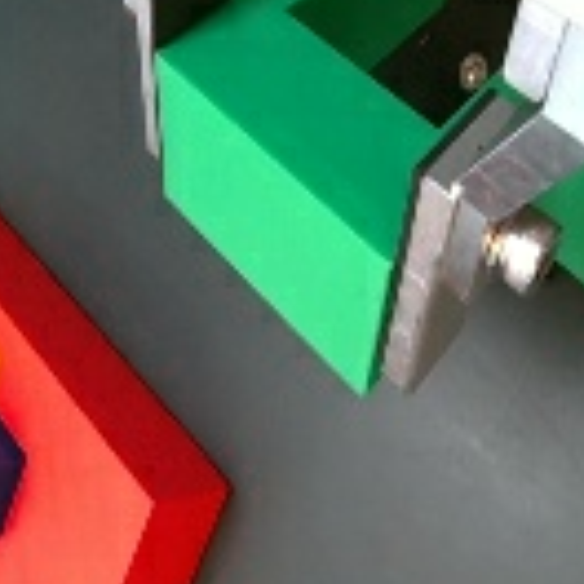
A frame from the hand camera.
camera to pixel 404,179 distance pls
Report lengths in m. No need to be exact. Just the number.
0.14

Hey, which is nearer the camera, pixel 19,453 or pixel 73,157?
pixel 19,453

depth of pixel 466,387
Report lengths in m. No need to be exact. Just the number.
0.25

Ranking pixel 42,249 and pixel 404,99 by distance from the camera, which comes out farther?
pixel 42,249

